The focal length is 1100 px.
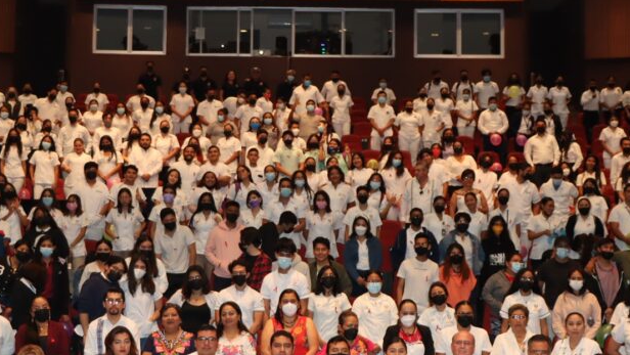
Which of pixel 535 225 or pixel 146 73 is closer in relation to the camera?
pixel 535 225

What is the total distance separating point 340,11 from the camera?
28727mm

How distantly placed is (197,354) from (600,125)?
15992 millimetres

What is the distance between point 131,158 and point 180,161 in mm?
863

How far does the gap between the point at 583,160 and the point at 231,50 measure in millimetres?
11187

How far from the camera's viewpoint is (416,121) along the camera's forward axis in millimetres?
21421

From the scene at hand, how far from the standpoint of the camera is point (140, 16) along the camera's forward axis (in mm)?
28498

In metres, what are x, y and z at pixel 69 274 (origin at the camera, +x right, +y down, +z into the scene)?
(-3.11, 1.23, 13.79)

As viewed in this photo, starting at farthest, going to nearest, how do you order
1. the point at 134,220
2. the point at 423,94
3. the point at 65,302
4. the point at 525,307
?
the point at 423,94
the point at 134,220
the point at 65,302
the point at 525,307

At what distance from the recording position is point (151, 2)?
2835cm

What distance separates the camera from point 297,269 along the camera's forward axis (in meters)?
12.9

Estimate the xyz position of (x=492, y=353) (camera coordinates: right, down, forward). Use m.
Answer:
(1.75, 1.73, 10.84)

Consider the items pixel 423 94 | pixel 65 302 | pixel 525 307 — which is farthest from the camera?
pixel 423 94

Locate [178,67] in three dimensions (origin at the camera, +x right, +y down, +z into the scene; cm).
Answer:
(-351, -283, 2831)

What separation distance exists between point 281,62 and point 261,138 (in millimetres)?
9684

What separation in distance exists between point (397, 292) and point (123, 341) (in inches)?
183

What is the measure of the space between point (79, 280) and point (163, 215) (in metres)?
1.40

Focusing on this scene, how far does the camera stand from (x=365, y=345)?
10629 mm

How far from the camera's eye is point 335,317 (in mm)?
11938

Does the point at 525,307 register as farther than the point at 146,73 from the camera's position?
No

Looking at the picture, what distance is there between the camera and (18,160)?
59.2 ft

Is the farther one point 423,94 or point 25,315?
point 423,94

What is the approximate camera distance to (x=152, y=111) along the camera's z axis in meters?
21.9
